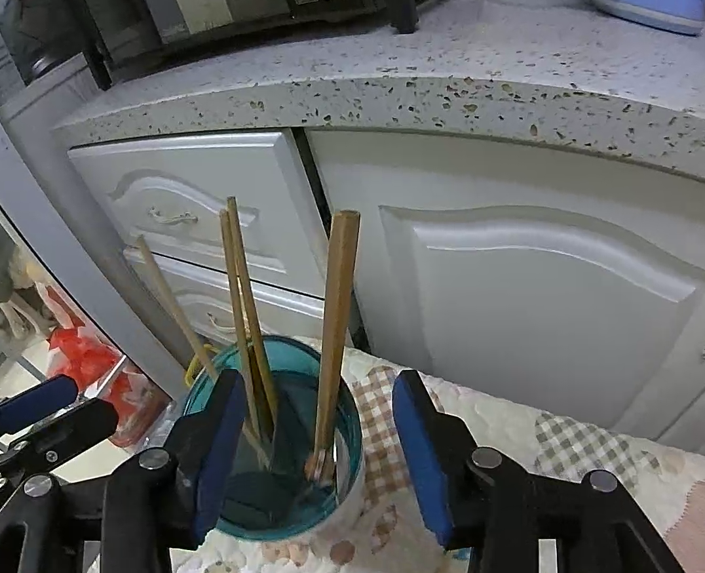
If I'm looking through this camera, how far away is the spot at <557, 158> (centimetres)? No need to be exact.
approx. 24 centimetres

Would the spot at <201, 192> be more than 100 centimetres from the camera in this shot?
nope

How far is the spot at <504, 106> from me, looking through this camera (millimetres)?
approx. 212 millimetres

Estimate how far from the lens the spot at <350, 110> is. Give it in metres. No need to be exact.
approx. 0.26 metres

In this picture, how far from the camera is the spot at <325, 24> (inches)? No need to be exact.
approx. 15 inches

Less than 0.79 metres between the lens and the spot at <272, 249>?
yep

